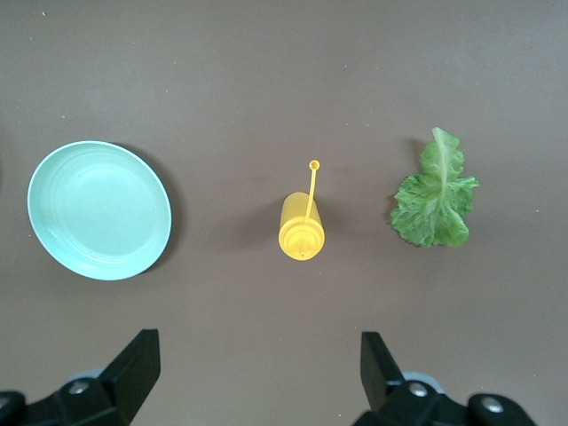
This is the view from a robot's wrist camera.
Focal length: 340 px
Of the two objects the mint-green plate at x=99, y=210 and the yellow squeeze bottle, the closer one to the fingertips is the yellow squeeze bottle.
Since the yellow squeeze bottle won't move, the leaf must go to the left in the image to meet it.
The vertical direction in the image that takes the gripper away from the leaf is down.
